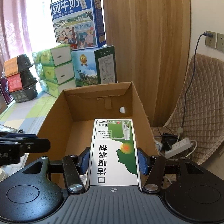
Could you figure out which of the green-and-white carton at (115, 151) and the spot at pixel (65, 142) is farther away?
spot at pixel (65, 142)

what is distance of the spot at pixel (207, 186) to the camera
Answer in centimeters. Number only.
4.5

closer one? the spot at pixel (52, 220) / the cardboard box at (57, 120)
spot at pixel (52, 220)

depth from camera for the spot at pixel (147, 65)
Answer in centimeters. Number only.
68.9

